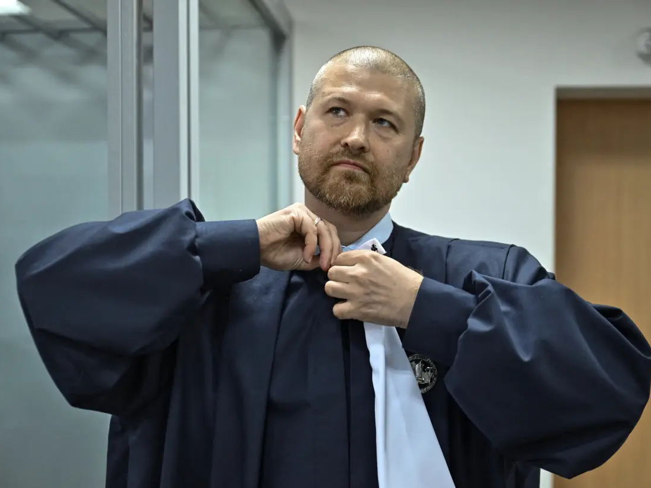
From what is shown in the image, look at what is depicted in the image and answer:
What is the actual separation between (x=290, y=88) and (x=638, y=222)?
157 centimetres

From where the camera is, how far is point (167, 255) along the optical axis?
831 millimetres

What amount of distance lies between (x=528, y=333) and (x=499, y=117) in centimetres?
174

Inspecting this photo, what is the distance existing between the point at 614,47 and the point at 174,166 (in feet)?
6.05

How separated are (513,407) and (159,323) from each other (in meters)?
0.49

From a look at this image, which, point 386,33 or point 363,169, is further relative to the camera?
point 386,33

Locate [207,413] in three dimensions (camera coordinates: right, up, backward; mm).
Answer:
(-183, -262, -935)

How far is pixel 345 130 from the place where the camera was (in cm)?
100

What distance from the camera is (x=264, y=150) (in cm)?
229

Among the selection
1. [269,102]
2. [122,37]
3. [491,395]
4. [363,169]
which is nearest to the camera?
[491,395]

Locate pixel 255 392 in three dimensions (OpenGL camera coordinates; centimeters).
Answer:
(-11, -22, -91)

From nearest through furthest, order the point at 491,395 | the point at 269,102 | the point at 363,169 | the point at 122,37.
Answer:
the point at 491,395
the point at 363,169
the point at 122,37
the point at 269,102

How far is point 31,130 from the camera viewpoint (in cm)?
121

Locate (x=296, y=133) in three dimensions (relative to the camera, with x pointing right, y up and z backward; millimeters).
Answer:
(-56, 211, -1154)

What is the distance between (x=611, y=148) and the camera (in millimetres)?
2551

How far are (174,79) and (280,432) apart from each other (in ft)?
3.00

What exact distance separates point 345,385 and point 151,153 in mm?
807

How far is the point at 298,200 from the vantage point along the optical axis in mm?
2486

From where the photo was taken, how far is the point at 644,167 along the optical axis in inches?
99.4

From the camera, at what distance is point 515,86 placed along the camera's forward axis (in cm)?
238

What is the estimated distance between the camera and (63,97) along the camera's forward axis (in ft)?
4.18

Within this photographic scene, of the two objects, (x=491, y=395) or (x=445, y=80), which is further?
(x=445, y=80)

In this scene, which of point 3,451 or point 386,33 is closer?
point 3,451
